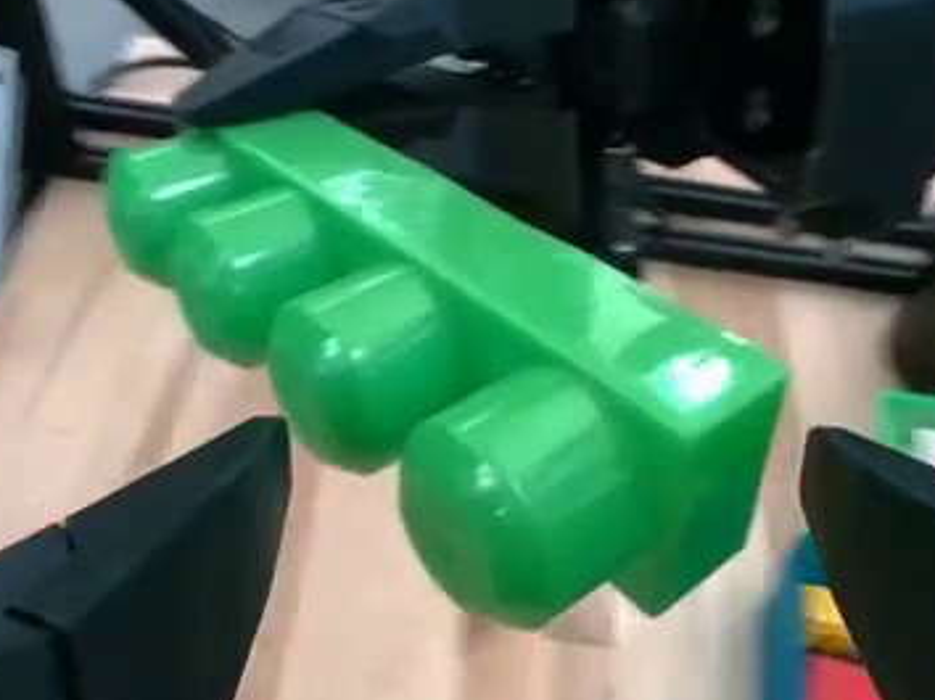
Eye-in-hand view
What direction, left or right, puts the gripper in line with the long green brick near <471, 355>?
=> left
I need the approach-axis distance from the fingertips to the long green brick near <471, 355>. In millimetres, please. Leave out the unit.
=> 8
